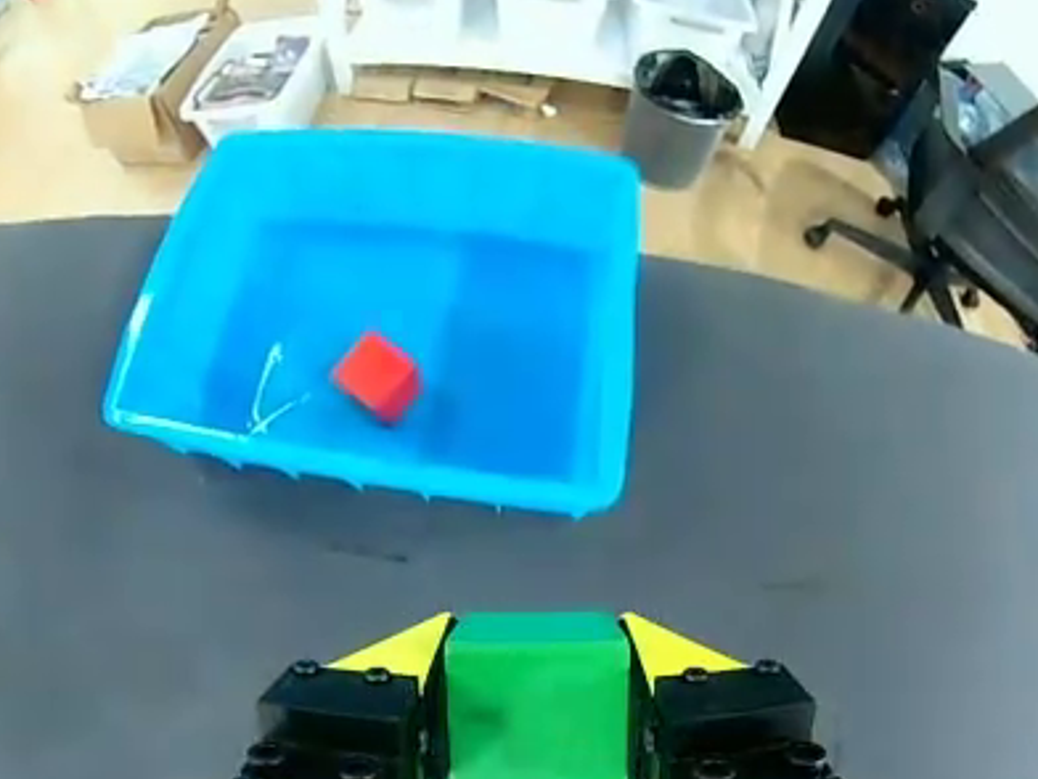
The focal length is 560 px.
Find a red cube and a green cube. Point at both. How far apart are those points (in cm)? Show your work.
Red cube: at (374, 374), depth ≈ 24.2 cm
Green cube: at (536, 724), depth ≈ 9.2 cm
Offset across the image ≈ 11.0 cm
Depth offset = 24.2 - 9.2 = 15.0 cm
Distance = √(offset across the image² + depth offset²) = √(11.0² + 15.0²) = 18.6 cm
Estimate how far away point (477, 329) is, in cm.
28.8
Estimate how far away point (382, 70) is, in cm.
123.1
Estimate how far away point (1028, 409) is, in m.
0.318
